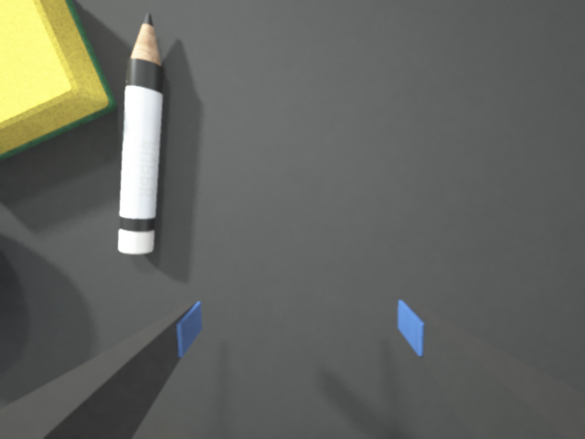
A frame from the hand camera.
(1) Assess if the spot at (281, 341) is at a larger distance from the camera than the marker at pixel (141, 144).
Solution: Yes.
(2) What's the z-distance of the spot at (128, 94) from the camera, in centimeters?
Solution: 15.3 centimeters.
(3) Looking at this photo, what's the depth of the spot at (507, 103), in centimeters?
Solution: 15.9 centimeters.
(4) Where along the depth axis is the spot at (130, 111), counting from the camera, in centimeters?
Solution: 15.3 centimeters.
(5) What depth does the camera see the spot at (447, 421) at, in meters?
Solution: 0.184 meters.
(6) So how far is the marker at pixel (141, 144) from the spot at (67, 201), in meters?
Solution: 0.069 meters.
